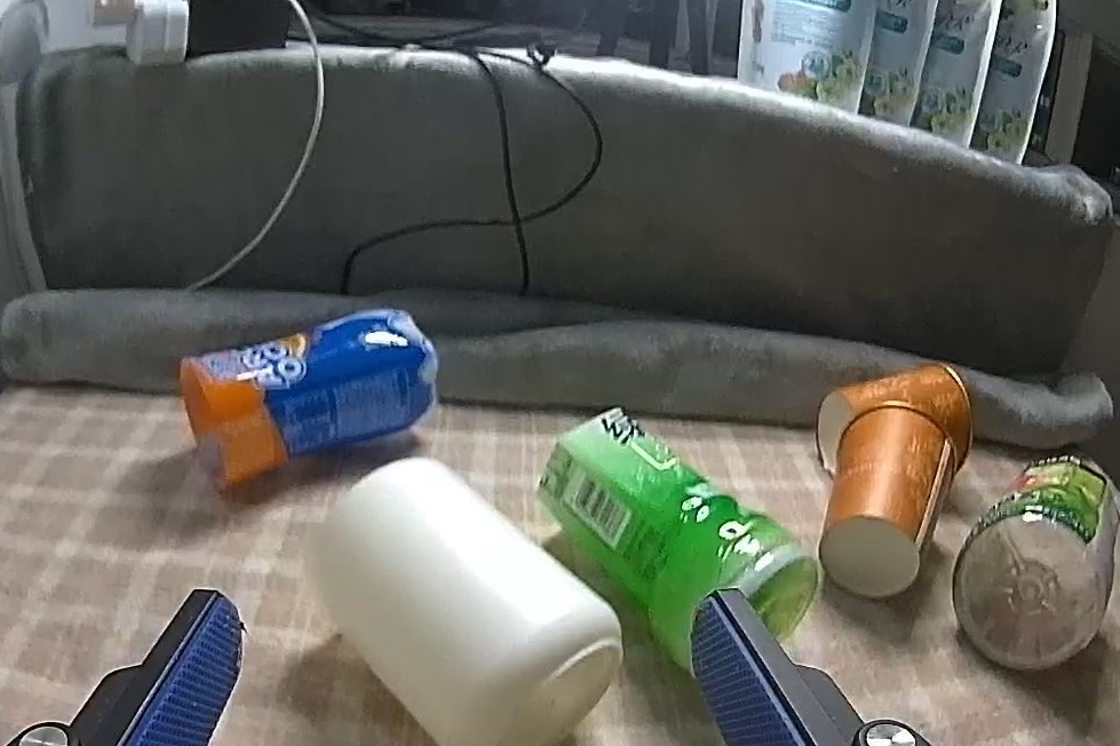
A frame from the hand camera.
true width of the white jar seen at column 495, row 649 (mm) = 68
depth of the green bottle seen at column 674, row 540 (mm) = 256
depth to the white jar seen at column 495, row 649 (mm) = 194
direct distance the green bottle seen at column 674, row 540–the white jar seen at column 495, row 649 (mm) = 95
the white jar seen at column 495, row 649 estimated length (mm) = 112
